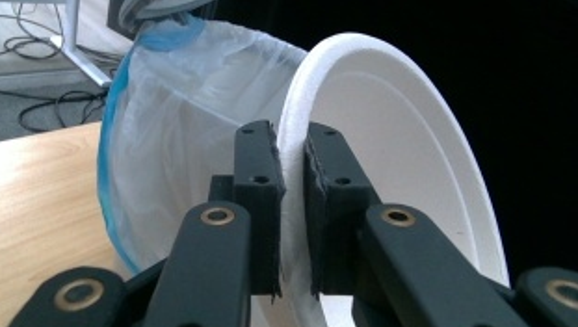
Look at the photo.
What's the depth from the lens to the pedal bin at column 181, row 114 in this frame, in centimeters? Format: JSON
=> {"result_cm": 23.4}
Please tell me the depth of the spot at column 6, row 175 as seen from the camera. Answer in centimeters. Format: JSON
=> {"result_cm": 43.9}
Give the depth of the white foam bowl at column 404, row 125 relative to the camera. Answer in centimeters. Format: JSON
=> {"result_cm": 21.4}
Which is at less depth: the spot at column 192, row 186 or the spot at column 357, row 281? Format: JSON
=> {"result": "spot at column 357, row 281"}
